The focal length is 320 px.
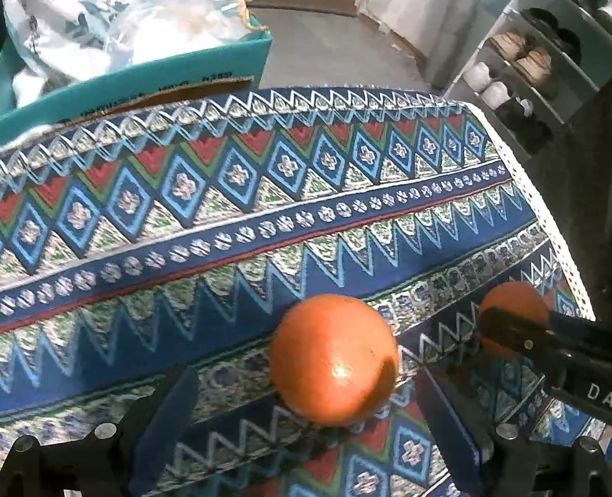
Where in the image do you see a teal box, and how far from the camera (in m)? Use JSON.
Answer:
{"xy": [123, 83], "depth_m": 0.262}

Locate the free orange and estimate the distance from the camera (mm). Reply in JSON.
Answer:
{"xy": [334, 359], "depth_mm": 122}

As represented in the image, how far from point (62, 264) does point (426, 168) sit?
28.5 cm

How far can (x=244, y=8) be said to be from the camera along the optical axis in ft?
0.91

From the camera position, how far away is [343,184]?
0.759ft

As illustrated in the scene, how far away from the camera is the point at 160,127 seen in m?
0.18

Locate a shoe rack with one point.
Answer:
(558, 46)

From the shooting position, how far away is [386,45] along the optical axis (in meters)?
1.28

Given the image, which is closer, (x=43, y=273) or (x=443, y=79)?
(x=43, y=273)

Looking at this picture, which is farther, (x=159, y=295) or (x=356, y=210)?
(x=356, y=210)

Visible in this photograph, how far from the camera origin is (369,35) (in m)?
1.29

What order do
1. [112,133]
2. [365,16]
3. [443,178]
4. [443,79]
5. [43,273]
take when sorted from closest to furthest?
[43,273] < [112,133] < [443,178] < [443,79] < [365,16]

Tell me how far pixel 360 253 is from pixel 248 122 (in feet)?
0.39

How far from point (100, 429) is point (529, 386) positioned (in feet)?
0.92

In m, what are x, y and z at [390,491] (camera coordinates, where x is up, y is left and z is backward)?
(-0.135, -0.048, -0.137)

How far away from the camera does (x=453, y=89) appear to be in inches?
36.52

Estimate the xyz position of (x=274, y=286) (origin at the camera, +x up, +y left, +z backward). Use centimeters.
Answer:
(-2.2, 1.8, -18.5)

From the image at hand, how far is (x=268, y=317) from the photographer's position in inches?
6.93

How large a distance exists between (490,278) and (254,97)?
0.761 ft

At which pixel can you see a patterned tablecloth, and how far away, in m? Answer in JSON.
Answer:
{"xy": [151, 240], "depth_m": 0.172}

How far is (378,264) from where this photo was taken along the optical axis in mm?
213
